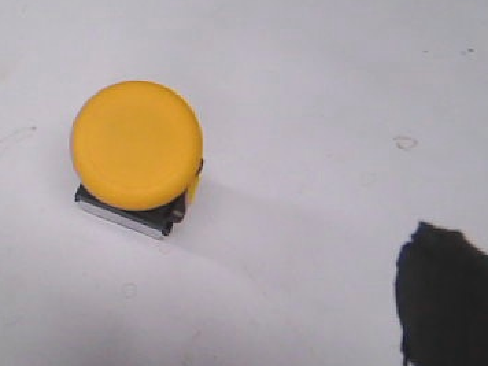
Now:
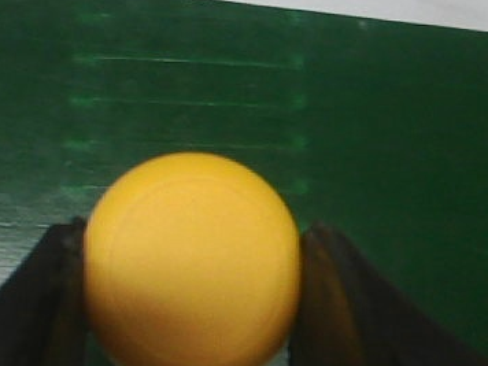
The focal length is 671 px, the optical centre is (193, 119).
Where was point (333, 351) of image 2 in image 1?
on the gripper
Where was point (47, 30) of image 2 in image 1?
out of view
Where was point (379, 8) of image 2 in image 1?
out of view
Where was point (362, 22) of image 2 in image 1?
out of view
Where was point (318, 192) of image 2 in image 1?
out of view
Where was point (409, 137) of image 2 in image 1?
out of view
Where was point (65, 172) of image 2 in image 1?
out of view
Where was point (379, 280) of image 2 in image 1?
on the gripper
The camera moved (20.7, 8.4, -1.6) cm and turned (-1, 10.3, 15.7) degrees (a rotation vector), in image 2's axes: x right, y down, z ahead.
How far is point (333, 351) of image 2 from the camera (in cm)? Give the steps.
Same point in image 1: it moves with the camera, so can't triangulate
Estimated depth ≈ 10.0 cm
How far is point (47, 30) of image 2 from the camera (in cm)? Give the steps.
Same point in image 1: out of view, so can't triangulate
Estimated depth ≈ 22.7 cm
